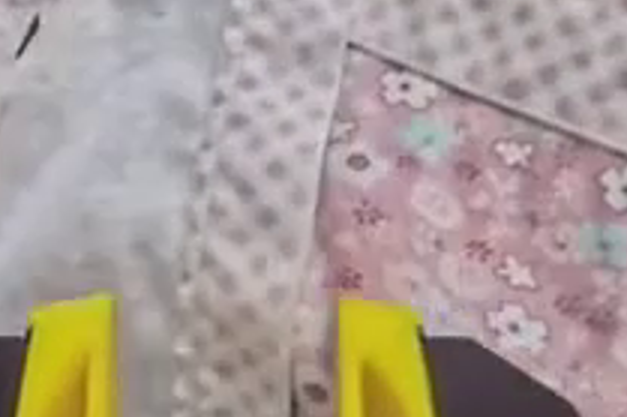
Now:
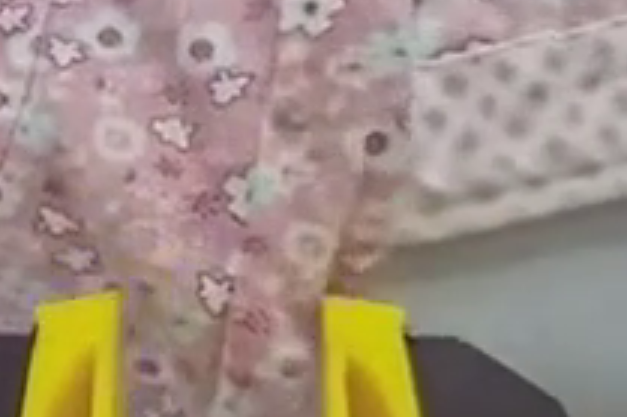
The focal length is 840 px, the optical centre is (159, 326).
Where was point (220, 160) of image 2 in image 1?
out of view
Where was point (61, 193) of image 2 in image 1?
out of view
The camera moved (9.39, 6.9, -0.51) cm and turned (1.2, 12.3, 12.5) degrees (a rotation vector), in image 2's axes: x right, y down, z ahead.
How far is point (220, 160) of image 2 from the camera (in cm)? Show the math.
Same point in image 1: out of view, so can't triangulate
Estimated depth ≈ 15.5 cm
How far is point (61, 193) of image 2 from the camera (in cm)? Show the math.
Same point in image 1: out of view, so can't triangulate
Estimated depth ≈ 16.3 cm
